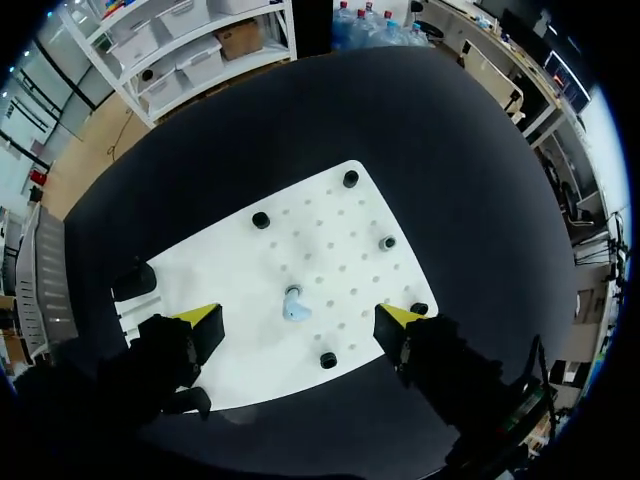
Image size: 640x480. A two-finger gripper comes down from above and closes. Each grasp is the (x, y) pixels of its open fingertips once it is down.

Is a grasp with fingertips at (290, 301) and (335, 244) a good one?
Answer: No

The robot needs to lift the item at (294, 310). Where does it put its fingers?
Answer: [[271, 309], [320, 290]]

